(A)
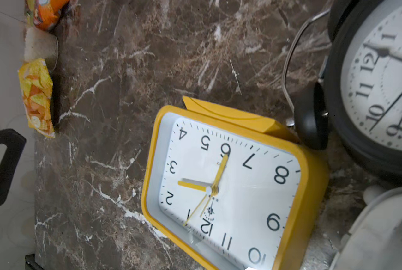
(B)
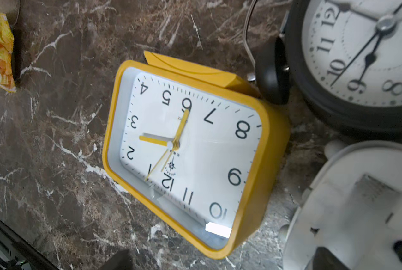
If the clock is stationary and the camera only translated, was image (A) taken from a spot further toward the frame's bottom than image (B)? No
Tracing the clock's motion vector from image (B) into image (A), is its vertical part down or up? Down
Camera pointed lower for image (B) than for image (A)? Yes
